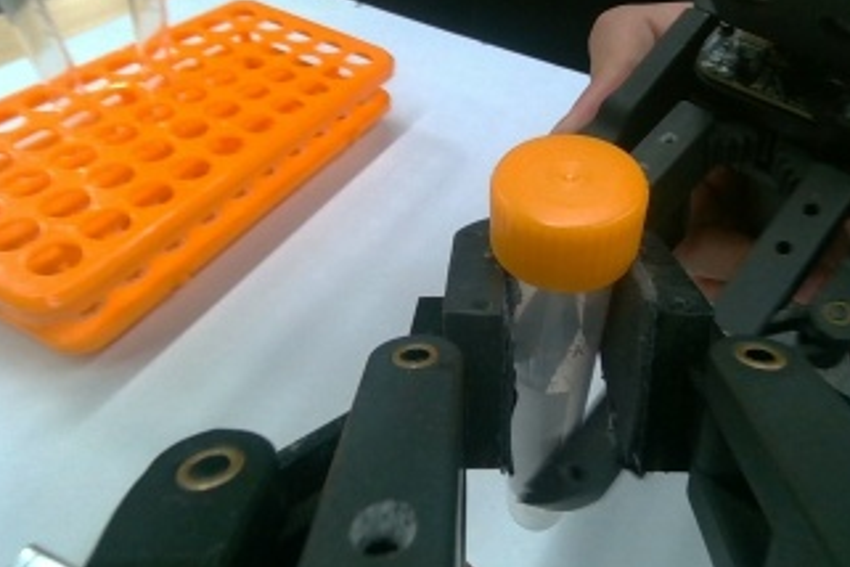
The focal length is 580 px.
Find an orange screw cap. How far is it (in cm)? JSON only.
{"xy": [567, 207], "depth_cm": 7.8}
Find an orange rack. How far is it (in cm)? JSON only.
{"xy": [107, 173], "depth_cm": 25.5}
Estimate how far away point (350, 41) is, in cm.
36.4
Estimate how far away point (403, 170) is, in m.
0.360
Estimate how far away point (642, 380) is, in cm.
8.0
